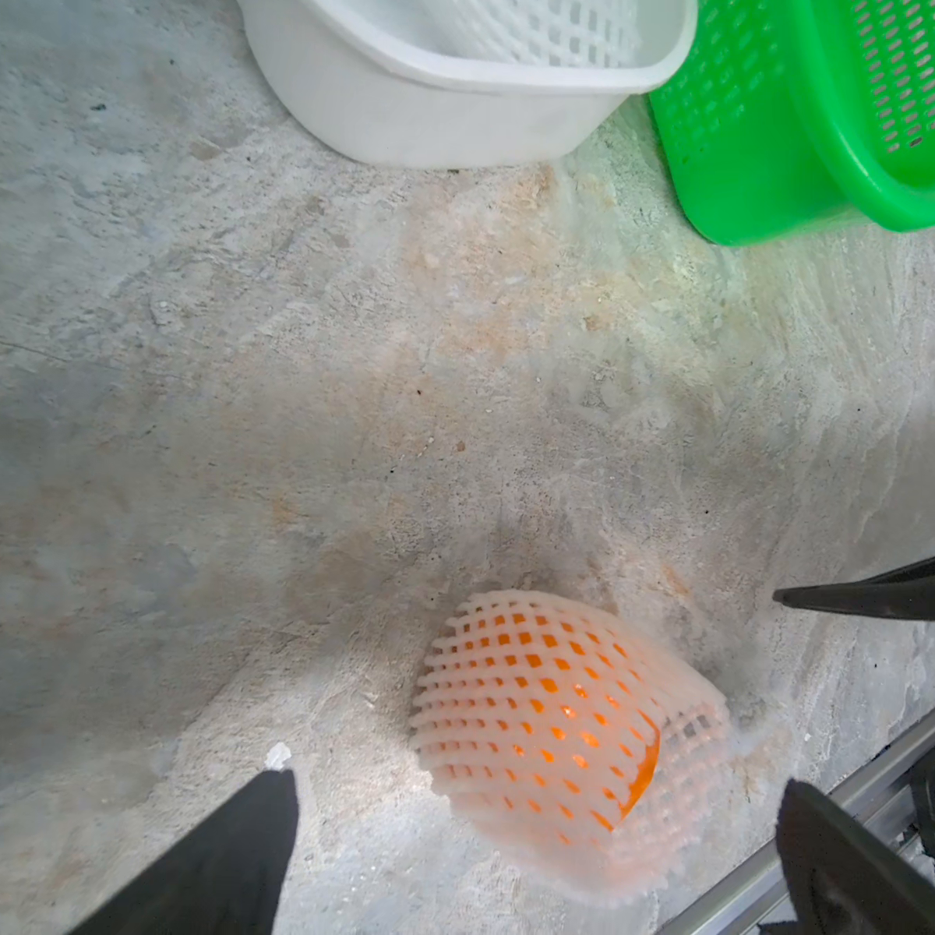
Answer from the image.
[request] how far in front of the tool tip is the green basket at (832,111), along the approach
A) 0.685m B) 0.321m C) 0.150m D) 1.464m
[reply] C)
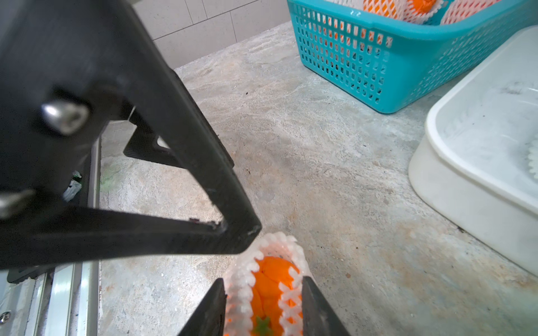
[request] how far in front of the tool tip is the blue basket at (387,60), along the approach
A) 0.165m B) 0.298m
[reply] A)
